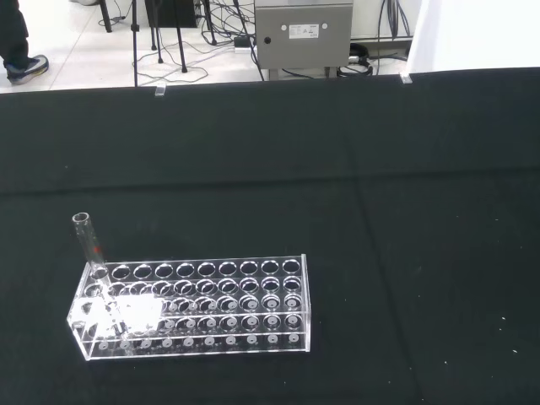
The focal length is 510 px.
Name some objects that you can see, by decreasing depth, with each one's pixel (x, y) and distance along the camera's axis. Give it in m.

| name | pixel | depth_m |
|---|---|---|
| gray metal control box | [291, 34] | 2.176 |
| clear acrylic test tube rack | [263, 318] | 0.566 |

